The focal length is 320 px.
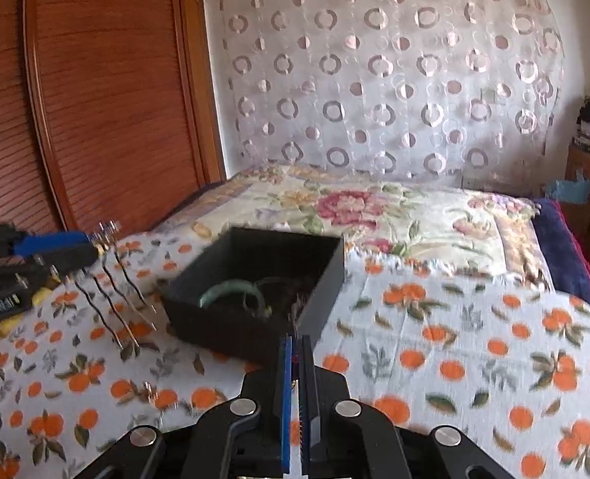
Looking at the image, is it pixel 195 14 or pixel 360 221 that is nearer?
pixel 360 221

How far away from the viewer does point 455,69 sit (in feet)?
5.121

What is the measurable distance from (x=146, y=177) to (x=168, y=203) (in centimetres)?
16.6

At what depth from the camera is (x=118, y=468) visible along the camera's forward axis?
0.163 feet

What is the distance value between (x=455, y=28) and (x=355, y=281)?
1942 mm

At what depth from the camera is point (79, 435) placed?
0.179 m

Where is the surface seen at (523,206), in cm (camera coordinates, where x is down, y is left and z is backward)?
(-16.0, -94.8, -107.7)

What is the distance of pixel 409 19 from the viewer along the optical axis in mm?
1512

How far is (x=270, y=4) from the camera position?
1743 millimetres

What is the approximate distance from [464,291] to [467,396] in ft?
0.425

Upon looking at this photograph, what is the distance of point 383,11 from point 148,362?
2.115 m

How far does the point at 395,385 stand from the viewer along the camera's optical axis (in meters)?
0.213

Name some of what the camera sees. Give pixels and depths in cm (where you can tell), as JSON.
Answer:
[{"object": "orange-print sheet", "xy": [477, 383], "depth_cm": 20.0}, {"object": "wooden wardrobe", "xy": [90, 99], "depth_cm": 80.9}, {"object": "box", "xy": [245, 326], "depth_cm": 22.2}, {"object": "green bangle", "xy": [229, 289]}]

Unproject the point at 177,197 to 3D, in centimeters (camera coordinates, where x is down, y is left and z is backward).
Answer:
(-18.8, 50.3, -130.6)

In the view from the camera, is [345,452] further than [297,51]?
No

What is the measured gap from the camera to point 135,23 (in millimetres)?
888

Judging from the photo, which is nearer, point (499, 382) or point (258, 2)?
point (499, 382)

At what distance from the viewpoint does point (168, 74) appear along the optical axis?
3.685ft
